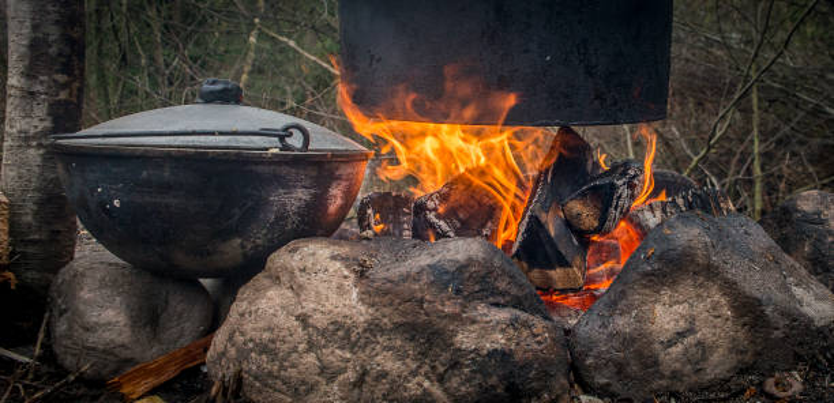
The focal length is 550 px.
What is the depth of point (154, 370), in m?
1.92
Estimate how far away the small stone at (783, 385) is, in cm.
169.6
